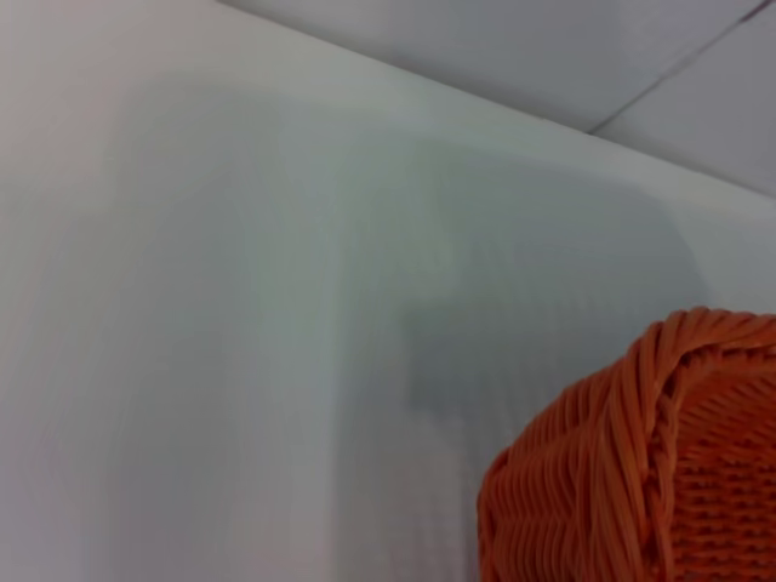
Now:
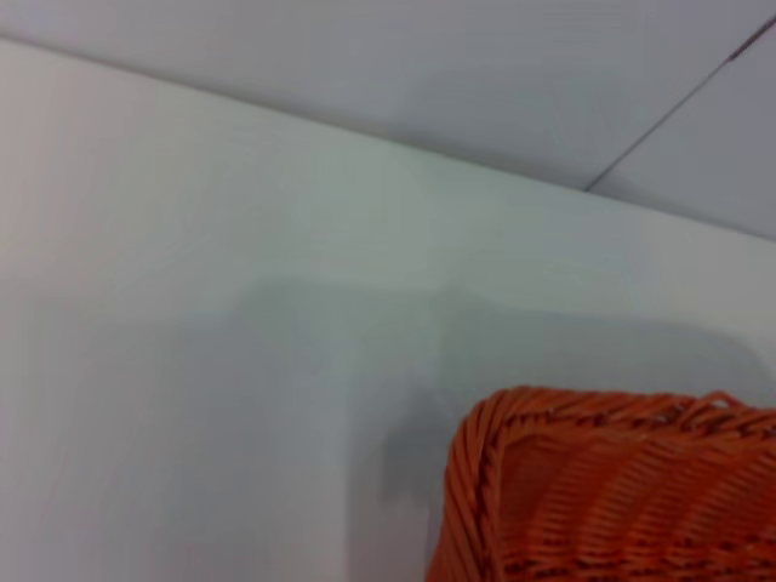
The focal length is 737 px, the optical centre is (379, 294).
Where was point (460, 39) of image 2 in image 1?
out of view
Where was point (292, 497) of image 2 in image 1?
[311, 396]
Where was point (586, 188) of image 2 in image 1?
[590, 131]
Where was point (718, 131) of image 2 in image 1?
[721, 86]
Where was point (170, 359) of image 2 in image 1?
[206, 266]
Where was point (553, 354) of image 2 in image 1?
[548, 286]
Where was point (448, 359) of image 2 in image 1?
[453, 284]
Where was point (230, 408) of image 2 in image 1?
[259, 314]
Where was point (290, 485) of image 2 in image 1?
[310, 386]
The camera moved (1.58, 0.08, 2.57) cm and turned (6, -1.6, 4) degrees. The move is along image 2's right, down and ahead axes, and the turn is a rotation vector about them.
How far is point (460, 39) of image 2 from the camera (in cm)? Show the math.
Same point in image 1: out of view, so can't triangulate
Estimated depth ≈ 33.0 cm
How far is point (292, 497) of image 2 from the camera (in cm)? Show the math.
Same point in image 1: (311, 396)
Lens distortion: small
Without the rotation = (311, 396) rotated by (-6, 1.6, -4) degrees = (341, 480)
Shift in x = 341 − 292 = 49 px
Pixels from centre = 341 − 379 = -38 px
Depth = (focal length × move right − pixels from centre × move ahead) / shift = (737 × 1.58 − (-38) × 2.57) / 49 = (1164.46 − (-97.66)) / 49 = 1262.12 / 49 = 25.8 cm
